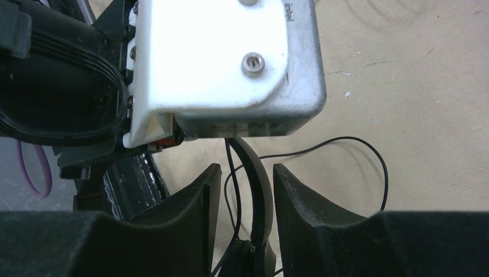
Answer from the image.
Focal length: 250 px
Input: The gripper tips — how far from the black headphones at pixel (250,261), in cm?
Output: That's about 6.7 centimeters.
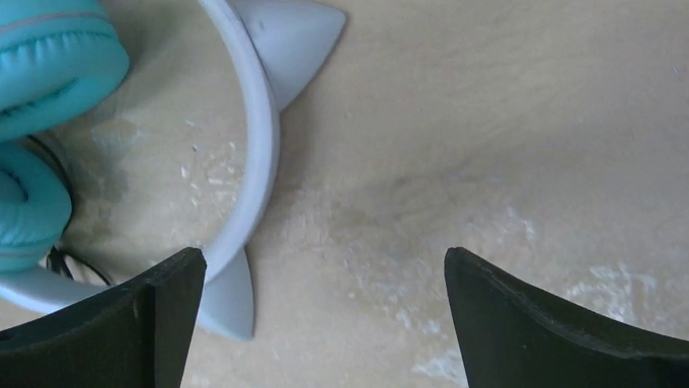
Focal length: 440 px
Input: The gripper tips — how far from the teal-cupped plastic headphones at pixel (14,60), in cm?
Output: That's about 13.9 centimeters.
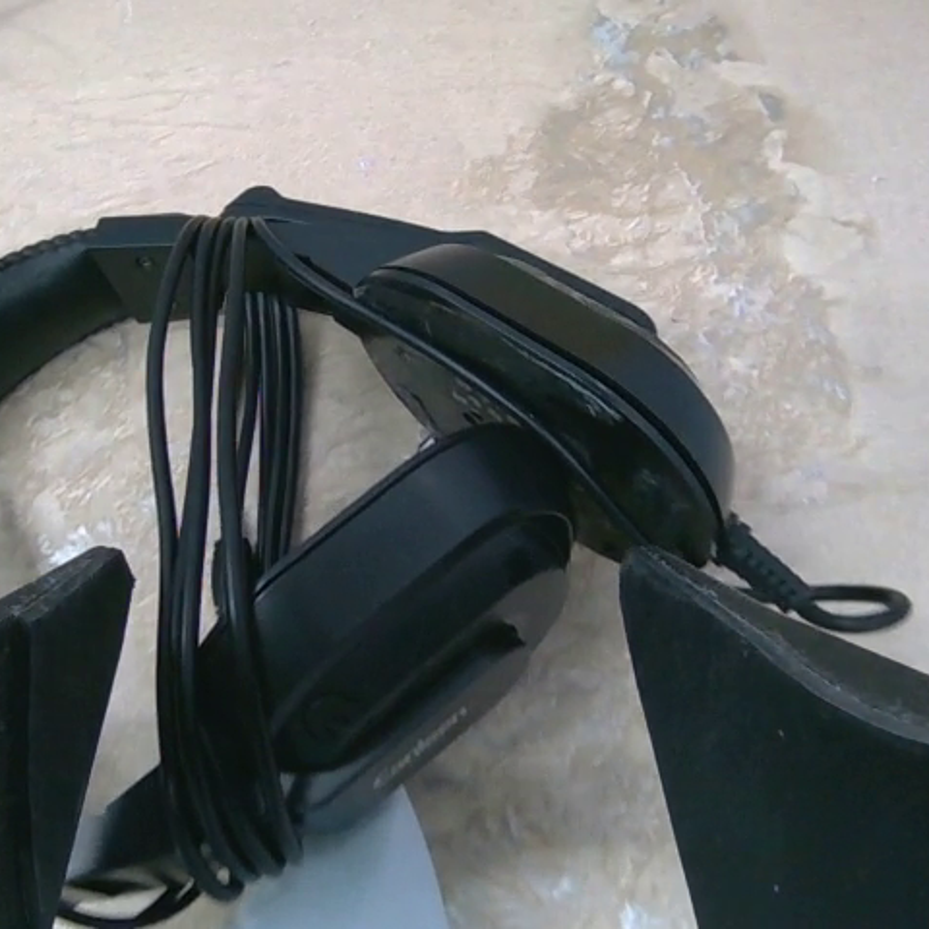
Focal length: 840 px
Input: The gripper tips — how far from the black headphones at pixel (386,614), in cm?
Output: That's about 1.5 centimeters.
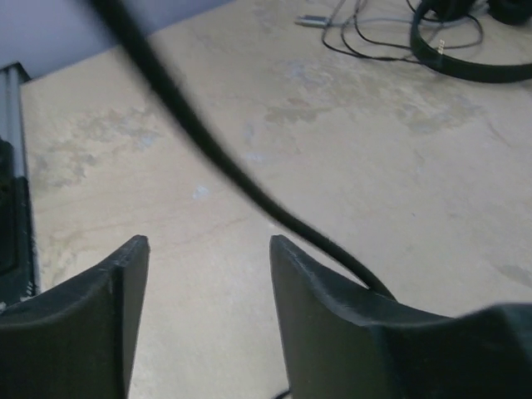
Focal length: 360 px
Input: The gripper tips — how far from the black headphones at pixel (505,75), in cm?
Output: That's about 41.4 centimeters.
